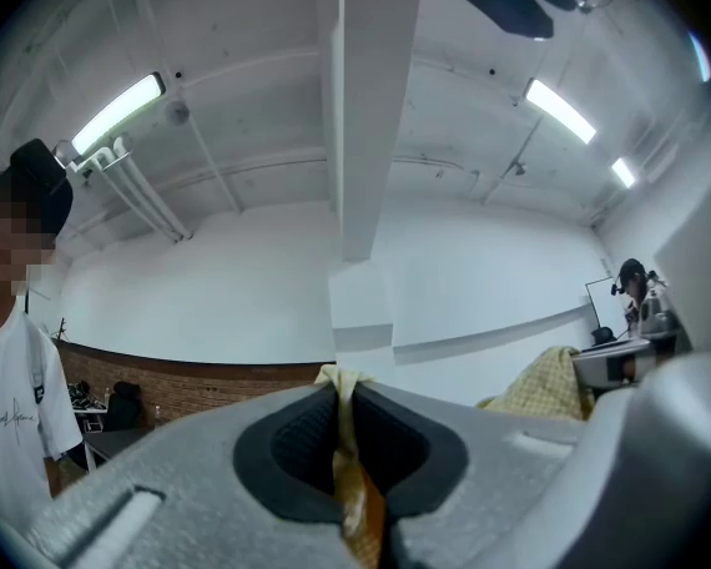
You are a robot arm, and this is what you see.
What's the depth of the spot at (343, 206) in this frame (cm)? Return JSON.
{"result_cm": 96.8}
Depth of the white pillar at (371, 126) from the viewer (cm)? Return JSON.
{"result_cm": 60.2}
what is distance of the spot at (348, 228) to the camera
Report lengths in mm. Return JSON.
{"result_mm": 1128}
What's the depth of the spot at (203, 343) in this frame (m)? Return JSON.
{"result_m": 1.272}
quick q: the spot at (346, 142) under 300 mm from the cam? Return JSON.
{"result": false}
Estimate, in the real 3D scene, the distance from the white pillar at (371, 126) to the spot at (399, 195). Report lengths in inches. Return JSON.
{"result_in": 64.0}
